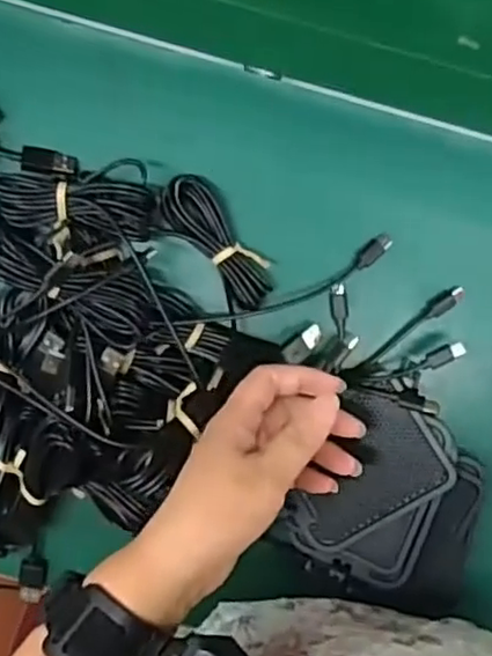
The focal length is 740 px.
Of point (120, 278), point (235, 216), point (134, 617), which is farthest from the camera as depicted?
point (235, 216)

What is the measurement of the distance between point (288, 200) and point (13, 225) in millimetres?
168

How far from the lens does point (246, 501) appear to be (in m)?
0.34

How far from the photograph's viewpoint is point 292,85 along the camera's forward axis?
459 millimetres

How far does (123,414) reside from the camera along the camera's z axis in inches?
16.92

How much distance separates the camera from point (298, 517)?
454 millimetres

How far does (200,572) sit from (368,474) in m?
0.14

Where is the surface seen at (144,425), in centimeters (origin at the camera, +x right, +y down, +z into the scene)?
(-6.0, 5.8, 43.7)

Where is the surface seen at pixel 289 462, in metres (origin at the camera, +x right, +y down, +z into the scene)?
(0.021, 0.065, 0.352)

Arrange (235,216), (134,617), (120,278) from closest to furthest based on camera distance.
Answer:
(134,617) → (120,278) → (235,216)

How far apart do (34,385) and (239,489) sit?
6.02 inches

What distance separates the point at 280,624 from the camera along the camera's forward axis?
1.387 ft

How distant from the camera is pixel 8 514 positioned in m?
0.46

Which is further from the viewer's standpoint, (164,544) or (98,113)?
(98,113)

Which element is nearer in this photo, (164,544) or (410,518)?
(164,544)

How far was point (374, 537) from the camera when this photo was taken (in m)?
0.44

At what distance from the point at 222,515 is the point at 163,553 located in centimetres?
3.1

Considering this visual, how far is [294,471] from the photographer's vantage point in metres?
0.35

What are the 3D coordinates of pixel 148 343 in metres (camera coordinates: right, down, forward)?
(-0.057, 0.009, 0.434)

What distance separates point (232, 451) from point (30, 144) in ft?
0.76

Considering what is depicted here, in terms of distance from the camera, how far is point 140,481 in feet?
1.36

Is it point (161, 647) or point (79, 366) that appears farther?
point (79, 366)

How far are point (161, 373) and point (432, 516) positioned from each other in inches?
7.32
